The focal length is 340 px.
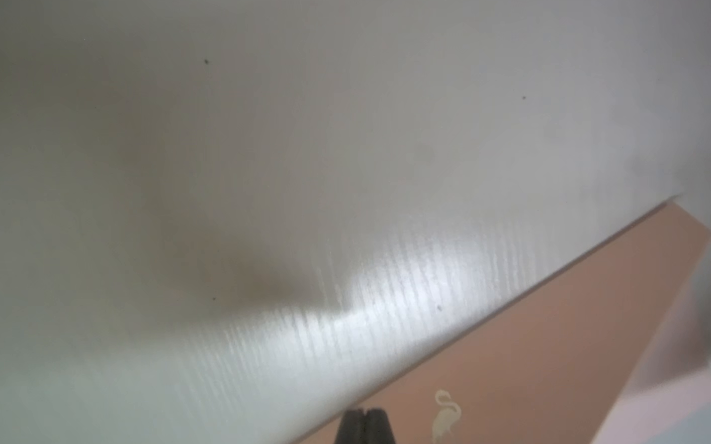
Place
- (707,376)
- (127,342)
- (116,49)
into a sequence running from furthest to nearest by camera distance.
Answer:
1. (707,376)
2. (127,342)
3. (116,49)

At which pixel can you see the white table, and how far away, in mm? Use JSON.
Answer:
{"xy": [378, 295], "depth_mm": 127}

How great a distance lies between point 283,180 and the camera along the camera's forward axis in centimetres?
11.2

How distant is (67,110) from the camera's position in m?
0.099

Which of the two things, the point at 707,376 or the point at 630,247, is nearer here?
the point at 630,247

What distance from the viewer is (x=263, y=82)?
0.338ft

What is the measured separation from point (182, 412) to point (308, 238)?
82 mm

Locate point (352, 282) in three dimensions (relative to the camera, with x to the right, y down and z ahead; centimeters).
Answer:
(-0.1, 2.1, 12.4)

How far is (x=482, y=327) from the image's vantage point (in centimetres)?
13.3

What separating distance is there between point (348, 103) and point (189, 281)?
77 millimetres

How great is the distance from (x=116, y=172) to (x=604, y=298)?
0.540 ft

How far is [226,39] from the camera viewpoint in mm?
99

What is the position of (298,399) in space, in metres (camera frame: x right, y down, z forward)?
(-0.023, 0.067, 0.135)

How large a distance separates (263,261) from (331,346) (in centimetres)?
4.2

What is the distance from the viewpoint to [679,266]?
11.3 cm

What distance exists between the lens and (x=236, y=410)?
0.433 ft

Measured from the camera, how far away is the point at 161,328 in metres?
0.120

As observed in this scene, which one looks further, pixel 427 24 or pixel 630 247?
pixel 630 247
